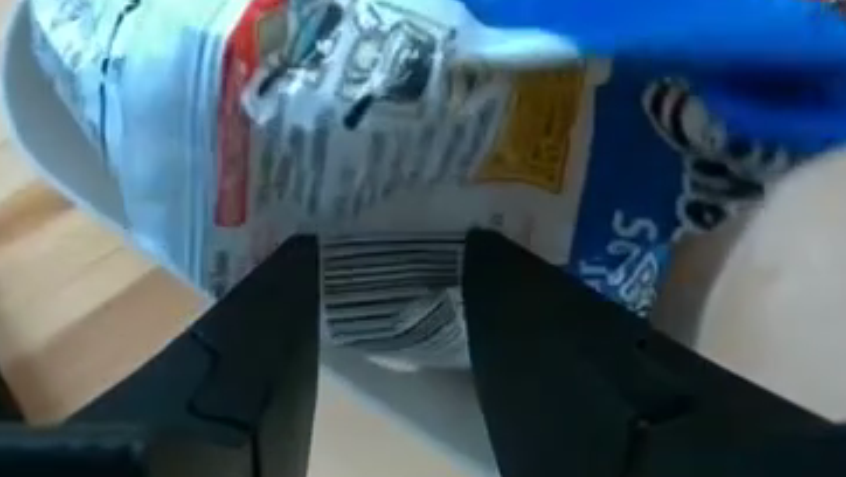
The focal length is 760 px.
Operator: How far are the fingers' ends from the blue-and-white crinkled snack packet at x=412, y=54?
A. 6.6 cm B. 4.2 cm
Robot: B
